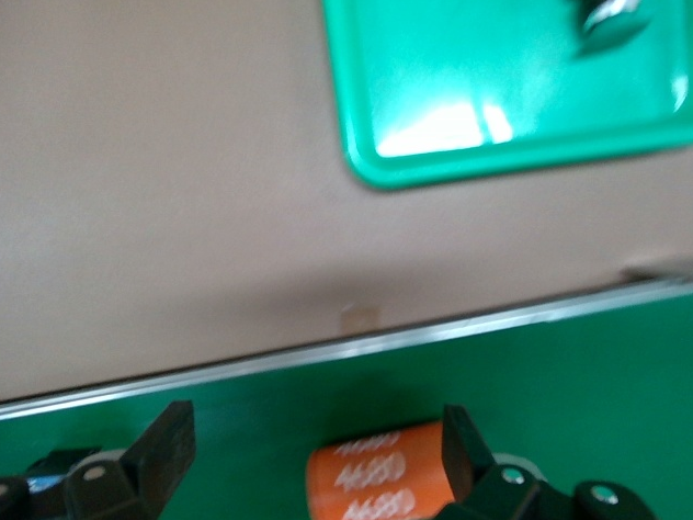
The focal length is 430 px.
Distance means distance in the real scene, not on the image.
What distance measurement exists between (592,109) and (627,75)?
0.031m

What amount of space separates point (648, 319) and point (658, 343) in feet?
0.049

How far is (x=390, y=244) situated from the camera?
0.303 metres

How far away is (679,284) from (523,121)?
0.452 ft

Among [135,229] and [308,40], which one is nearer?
[308,40]

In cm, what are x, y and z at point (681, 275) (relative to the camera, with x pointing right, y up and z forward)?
(19.4, -0.9, 24.2)

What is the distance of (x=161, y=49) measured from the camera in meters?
0.299

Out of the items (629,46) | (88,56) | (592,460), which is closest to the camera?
(592,460)

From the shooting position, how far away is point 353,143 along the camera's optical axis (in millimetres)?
274

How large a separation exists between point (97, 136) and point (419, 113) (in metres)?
0.233

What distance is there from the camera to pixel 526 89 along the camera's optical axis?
0.936 feet

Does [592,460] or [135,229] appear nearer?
[592,460]

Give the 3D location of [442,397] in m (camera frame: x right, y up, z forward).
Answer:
(0.055, -0.078, 0.241)

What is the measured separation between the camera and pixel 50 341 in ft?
1.077

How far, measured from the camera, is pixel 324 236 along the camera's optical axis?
1.002 feet

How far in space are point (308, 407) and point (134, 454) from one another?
0.140 meters

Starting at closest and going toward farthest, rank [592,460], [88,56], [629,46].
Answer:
[592,460]
[629,46]
[88,56]

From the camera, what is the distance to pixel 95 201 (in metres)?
0.314

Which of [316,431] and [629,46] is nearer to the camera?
[316,431]

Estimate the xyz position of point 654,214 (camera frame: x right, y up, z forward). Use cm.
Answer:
(21.3, 3.1, 28.9)

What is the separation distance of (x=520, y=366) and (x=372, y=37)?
0.232m

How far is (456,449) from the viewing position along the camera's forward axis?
12.8 centimetres

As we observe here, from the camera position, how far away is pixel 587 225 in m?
0.292
